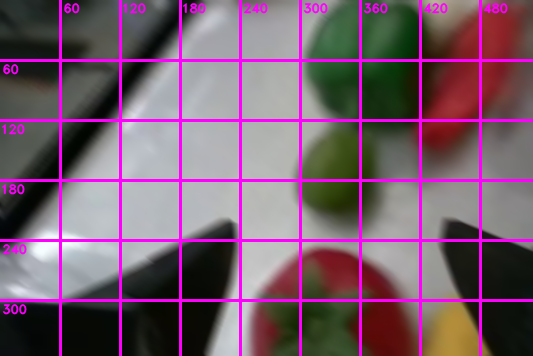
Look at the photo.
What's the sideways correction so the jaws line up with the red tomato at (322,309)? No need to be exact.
6 mm left

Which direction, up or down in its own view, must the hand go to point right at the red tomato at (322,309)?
down

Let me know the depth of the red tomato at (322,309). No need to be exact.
117 mm

